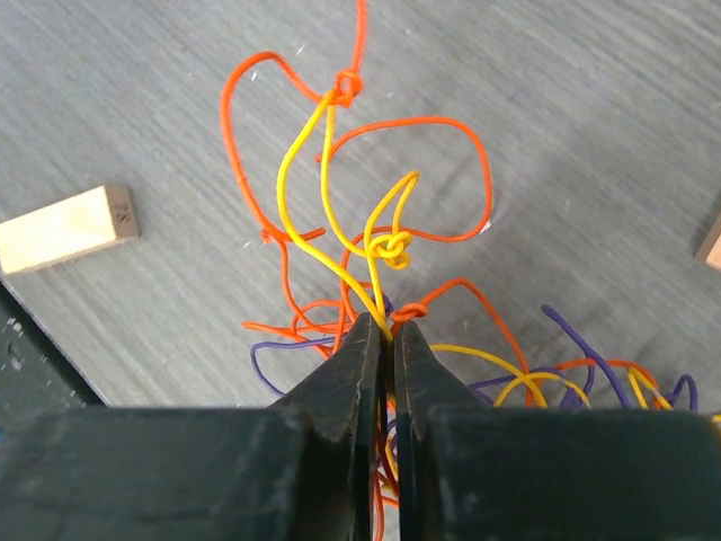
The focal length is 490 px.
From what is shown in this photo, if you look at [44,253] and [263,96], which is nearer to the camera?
[263,96]

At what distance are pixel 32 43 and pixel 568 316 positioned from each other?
0.282 metres

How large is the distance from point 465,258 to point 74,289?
0.199 meters

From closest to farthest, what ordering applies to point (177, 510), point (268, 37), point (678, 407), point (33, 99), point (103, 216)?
point (177, 510) → point (678, 407) → point (268, 37) → point (103, 216) → point (33, 99)

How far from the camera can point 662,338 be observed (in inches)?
6.18

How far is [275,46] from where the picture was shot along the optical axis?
20.2 cm

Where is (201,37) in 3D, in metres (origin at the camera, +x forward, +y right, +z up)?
(0.215, -0.068, 0.101)

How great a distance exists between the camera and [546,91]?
165mm

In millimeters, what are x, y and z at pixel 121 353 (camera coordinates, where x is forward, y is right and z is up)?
(248, -117, -41)

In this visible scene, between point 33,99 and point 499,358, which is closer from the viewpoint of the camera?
point 499,358

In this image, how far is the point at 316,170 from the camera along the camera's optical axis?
20.0 cm

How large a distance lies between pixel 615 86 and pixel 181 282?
19.5 cm

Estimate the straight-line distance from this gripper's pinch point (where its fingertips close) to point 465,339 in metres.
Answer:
0.047

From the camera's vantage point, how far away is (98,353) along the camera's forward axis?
0.254 meters

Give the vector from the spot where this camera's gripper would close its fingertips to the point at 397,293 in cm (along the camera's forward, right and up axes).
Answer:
(4.2, 0.6, 0.8)

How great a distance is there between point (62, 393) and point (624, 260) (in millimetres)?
276

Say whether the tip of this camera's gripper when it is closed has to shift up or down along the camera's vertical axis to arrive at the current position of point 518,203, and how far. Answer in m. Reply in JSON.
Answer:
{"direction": "up", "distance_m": 0.041}

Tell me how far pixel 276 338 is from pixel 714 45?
0.192 m

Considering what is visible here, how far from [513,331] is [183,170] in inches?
6.27

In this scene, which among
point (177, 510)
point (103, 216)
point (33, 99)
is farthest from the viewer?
point (33, 99)

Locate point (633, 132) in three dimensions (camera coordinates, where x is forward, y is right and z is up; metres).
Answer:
(0.155, 0.091, 0.046)

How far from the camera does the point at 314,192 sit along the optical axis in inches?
7.92

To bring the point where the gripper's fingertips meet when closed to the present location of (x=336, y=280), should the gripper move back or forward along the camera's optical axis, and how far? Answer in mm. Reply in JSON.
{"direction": "forward", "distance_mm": 52}

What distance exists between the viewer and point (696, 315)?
6.01 inches

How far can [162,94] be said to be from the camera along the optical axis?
0.225 meters

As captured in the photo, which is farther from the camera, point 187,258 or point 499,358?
point 187,258

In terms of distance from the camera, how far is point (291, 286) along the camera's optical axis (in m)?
0.209
